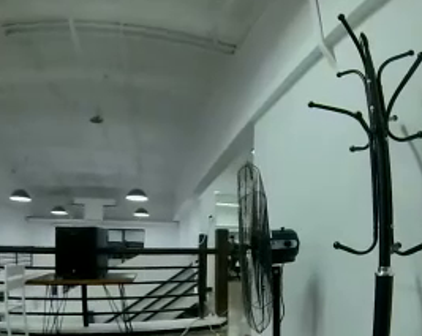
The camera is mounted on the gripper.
What is the depth value of the spot at pixel column 201, row 52? 10.3 feet
For this image, determine the depth of the spot at pixel column 316, row 235. 3.4 feet
Would the spot at pixel column 407, row 67 be farther from the viewpoint than the spot at pixel column 114, row 150? No
Depth to the spot at pixel column 87, row 209, please. 17.8 feet
Is it the spot at pixel column 318, row 41 or the spot at pixel column 291, row 49 that's closer to the camera? The spot at pixel column 318, row 41
Could you tell me how far apart the spot at pixel column 318, row 41 and the spot at pixel column 407, row 67 really are? 2.0 feet
